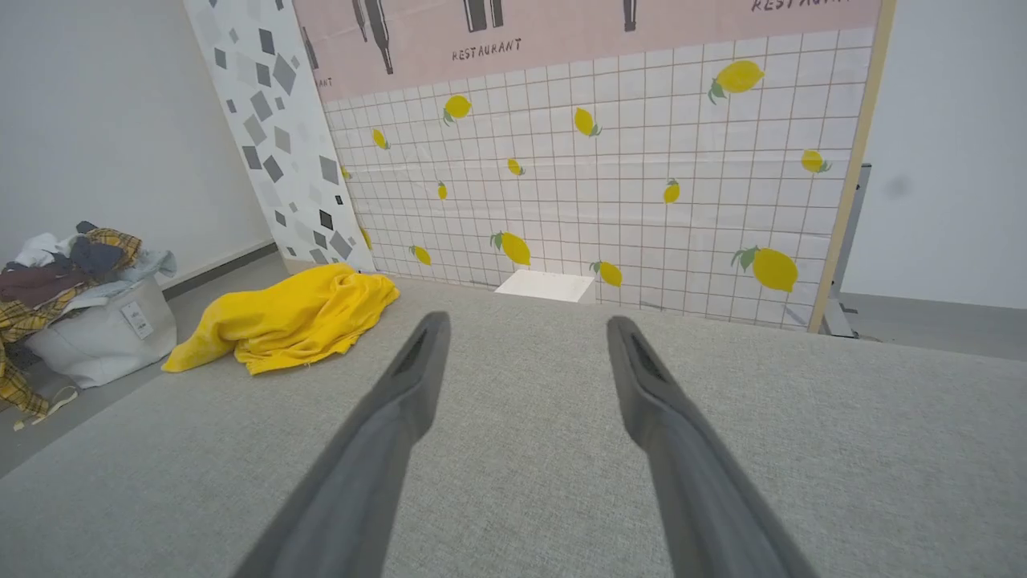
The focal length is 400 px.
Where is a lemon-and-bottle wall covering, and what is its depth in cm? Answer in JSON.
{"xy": [604, 139], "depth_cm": 80.6}
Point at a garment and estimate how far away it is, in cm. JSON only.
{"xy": [290, 323], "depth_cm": 40.0}
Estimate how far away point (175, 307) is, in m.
1.523
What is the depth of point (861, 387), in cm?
28.1
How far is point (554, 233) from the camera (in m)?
0.959
